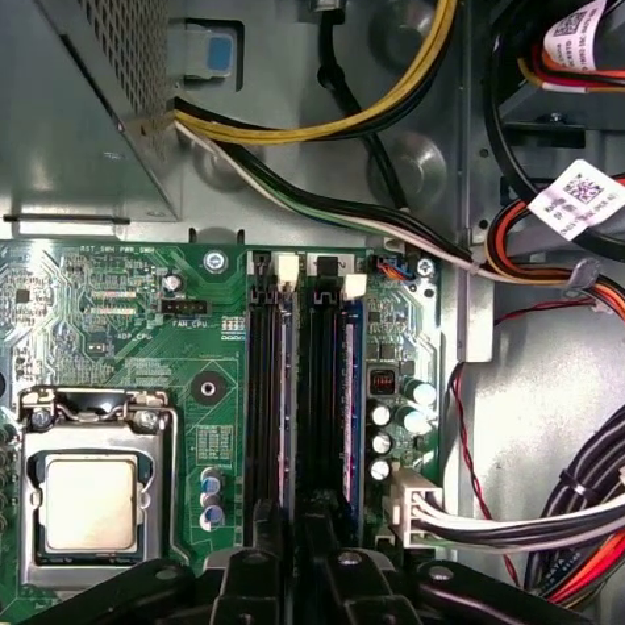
Which way does the square metal processor socket located at (88, 509) travel if it's shoved inward, toward the photo's middle, left or right?
Answer: Right.
If you kept only the pixel columns with index above width / 2, would the square metal processor socket located at (88, 509) still be visible?
Answer: No.
